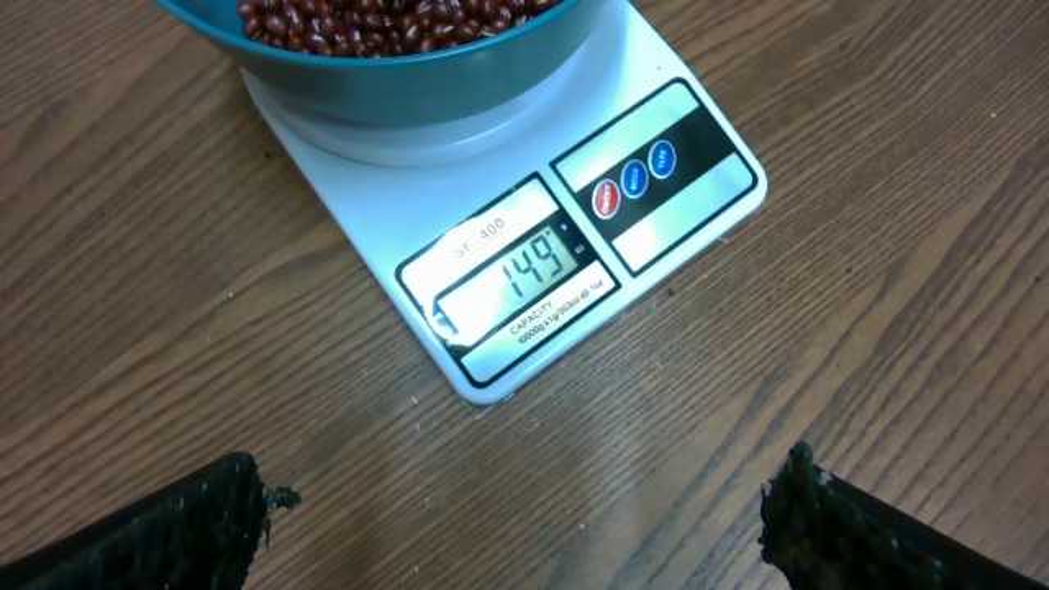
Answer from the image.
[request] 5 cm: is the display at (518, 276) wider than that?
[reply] no
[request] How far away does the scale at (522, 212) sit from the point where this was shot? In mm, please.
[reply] 206 mm
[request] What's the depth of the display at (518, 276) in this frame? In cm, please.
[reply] 20.3 cm
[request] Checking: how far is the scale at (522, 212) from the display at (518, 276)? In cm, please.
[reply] 2.5 cm
